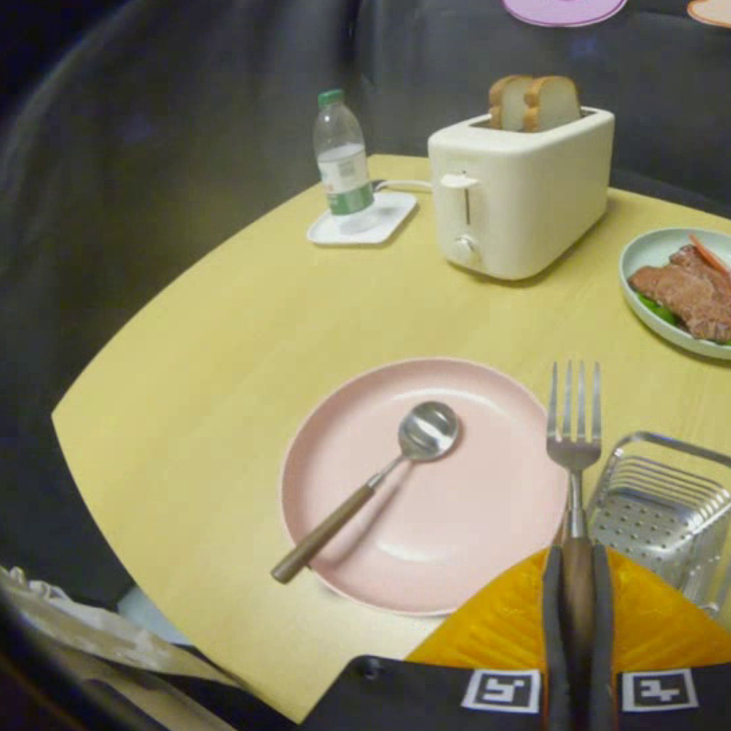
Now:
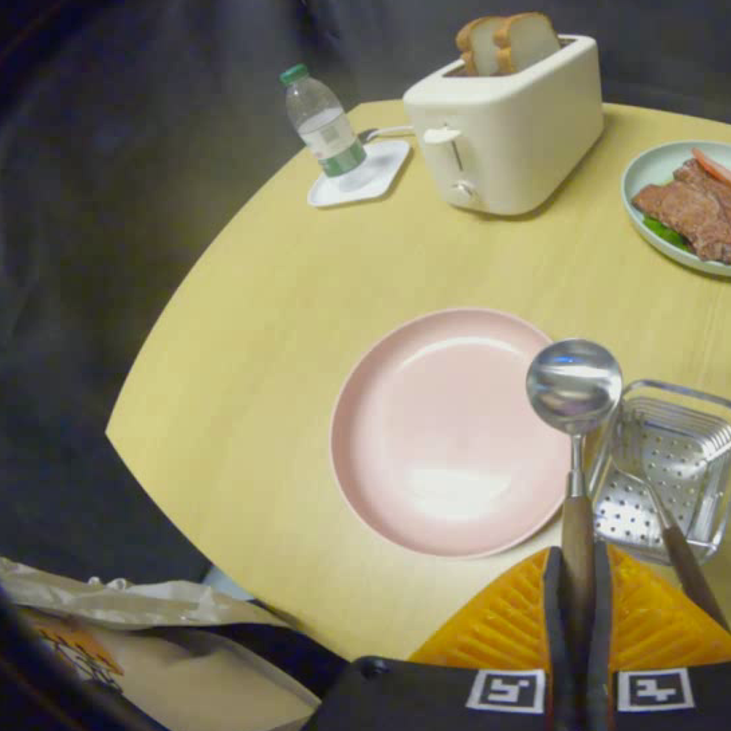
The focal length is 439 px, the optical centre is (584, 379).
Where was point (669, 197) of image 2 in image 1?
[665, 278]
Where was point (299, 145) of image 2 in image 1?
[314, 175]
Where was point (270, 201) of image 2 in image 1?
[271, 229]
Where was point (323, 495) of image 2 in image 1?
[264, 532]
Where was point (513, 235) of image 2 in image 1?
[506, 300]
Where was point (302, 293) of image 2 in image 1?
[284, 322]
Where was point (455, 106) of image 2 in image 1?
[477, 154]
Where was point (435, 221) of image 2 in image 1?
[430, 276]
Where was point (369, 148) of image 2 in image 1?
[377, 195]
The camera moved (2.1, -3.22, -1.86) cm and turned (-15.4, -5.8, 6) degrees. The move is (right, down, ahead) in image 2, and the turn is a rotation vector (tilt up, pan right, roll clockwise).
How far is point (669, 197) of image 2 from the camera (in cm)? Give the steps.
Same point in image 1: (665, 278)
Lens distortion: too large to triangulate
Estimated depth ~ 37.6 cm
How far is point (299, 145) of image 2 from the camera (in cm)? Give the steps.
Same point in image 1: (314, 175)
Lens distortion: too large to triangulate
Estimated depth ~ 65.7 cm
